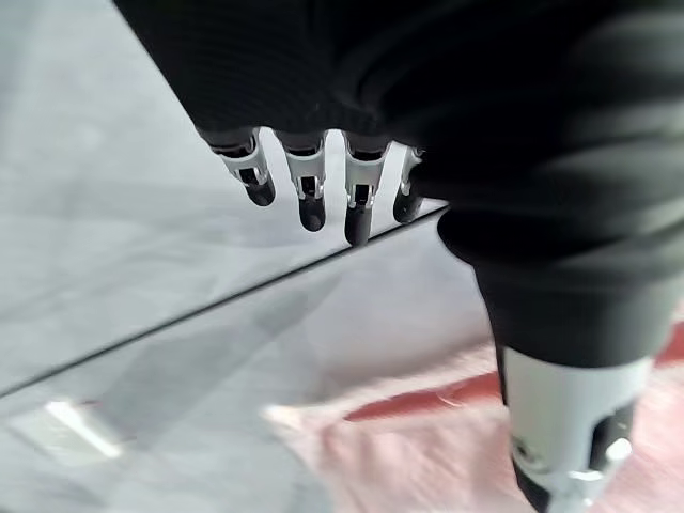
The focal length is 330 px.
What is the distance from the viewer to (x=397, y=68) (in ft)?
0.178

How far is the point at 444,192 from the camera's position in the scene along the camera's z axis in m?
0.066

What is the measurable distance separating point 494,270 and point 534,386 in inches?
1.40

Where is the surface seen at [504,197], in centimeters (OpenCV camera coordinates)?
(2.7, -1.3, 5.7)

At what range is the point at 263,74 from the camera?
64 millimetres

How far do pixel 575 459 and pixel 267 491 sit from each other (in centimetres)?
39.9

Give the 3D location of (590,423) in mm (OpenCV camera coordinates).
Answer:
(59, 36, 82)

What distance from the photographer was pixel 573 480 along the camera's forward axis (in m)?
0.096

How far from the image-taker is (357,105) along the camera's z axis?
64 mm

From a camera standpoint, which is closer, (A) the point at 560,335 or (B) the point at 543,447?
(A) the point at 560,335

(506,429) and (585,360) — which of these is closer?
(585,360)

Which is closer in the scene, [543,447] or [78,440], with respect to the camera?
[543,447]

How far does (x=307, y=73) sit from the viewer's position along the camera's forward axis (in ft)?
0.204

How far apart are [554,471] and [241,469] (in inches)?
14.92

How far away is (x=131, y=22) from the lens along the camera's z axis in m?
0.060

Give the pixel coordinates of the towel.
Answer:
[428,438]

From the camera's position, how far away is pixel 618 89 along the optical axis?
4.3cm

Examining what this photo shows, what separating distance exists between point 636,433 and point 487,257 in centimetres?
25.0
